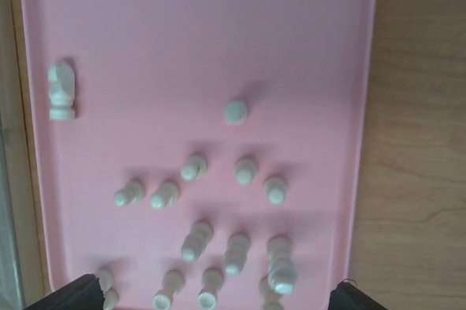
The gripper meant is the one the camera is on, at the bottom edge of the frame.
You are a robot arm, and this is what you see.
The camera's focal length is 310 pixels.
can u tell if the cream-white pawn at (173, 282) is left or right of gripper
left
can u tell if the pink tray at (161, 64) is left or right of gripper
left
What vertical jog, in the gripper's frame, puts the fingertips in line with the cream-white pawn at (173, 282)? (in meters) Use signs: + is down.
0.092
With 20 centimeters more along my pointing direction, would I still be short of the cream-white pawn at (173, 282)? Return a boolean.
false
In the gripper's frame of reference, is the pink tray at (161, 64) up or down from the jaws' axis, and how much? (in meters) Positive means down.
-0.057
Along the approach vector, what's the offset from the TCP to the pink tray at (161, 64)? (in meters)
0.149
